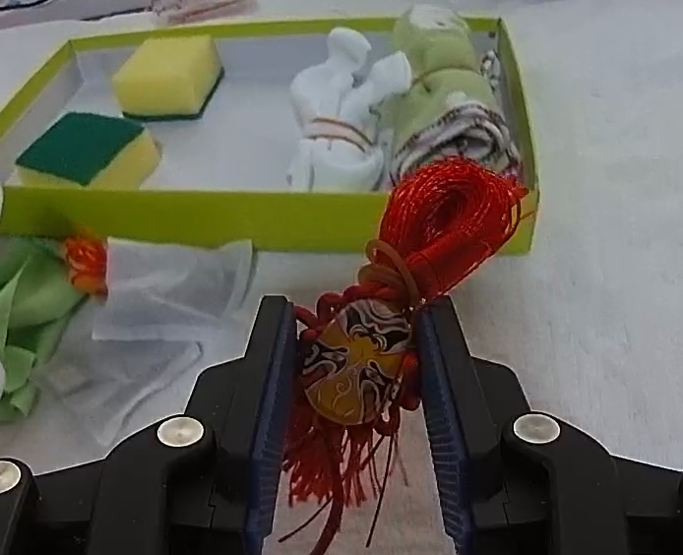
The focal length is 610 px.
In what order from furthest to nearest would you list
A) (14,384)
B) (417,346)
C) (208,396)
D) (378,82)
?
(378,82) → (14,384) → (417,346) → (208,396)

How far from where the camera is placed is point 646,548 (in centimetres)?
6.9

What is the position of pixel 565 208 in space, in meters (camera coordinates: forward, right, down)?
(0.250, 0.097, -0.028)

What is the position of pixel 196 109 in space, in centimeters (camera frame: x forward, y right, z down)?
(30.9, -7.8, -8.8)

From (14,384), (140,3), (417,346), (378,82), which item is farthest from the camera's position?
(140,3)

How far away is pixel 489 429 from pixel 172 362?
15.8 centimetres

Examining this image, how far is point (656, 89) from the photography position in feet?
0.981

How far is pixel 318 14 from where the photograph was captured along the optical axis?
416 millimetres

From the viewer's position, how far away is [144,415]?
0.206m

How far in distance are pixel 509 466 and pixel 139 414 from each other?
160 millimetres

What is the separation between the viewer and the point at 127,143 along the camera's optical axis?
26.5cm

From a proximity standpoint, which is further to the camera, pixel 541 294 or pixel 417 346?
pixel 541 294

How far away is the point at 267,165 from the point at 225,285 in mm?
79

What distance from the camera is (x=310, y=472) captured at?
0.127 meters

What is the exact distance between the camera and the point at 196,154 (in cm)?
29.4

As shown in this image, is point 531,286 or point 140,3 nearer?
point 531,286

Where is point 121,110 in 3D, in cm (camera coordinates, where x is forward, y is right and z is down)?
(31.2, -12.3, -8.9)

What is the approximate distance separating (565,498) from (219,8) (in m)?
0.443

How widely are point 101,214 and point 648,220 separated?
23.5 cm

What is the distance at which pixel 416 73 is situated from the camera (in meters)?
0.247

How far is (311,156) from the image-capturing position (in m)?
0.244

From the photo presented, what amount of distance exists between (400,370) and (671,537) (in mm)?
63

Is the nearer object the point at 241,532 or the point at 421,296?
the point at 241,532
